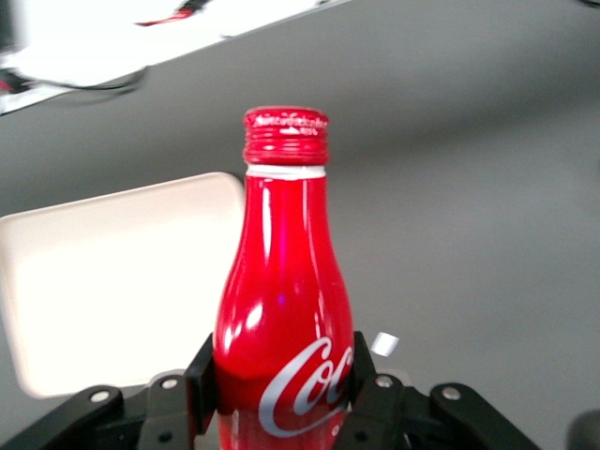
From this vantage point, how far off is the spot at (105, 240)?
50.4 cm.
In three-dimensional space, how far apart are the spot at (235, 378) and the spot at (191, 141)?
42.4 cm.
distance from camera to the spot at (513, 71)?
42.6 cm.
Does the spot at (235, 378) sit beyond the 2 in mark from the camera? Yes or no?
Yes.
